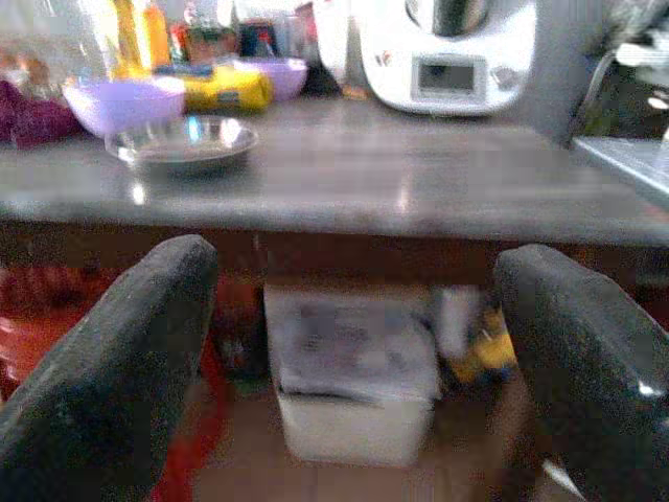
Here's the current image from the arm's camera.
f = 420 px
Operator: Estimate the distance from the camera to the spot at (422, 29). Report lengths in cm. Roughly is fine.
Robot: 68cm
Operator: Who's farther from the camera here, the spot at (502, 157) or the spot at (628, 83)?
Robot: The spot at (628, 83)
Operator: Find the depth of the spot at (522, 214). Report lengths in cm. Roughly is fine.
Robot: 37cm
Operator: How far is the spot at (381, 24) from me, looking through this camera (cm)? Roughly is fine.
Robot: 69cm
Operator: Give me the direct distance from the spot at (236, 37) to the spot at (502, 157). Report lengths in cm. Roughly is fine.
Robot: 59cm
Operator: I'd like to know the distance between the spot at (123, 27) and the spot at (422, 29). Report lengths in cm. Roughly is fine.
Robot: 58cm
